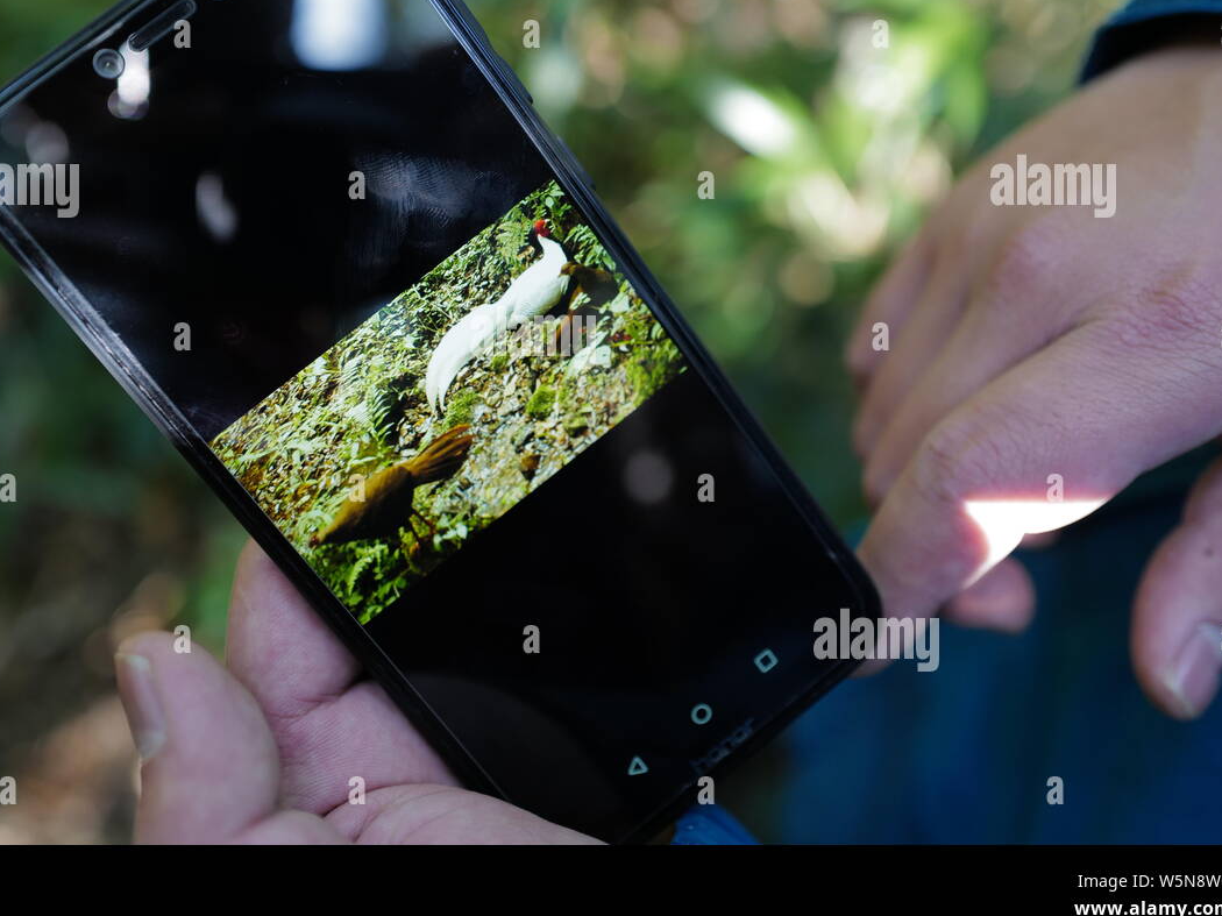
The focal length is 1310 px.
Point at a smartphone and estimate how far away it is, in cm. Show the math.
Location: (421, 359)
Endpoints: (126, 2), (739, 752)
Apparent size = √((739 − 126)² + (752 − 2)²) = 969 px
True size ≈ 14.6 cm
Distance = focal length × true size ÷ apparent size = 1310 × 14.6 ÷ 969 = 19.7 cm
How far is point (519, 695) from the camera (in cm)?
20.3
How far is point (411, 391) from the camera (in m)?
0.197
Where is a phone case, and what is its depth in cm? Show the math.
Location: (565, 176)
Endpoints: (104, 16), (769, 736)
Apparent size = √((769 − 104)² + (736 − 16)²) = 980 px
True size ≈ 14.8 cm
Distance = focal length × true size ÷ apparent size = 1310 × 14.8 ÷ 980 = 19.8 cm
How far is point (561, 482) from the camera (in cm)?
20.4
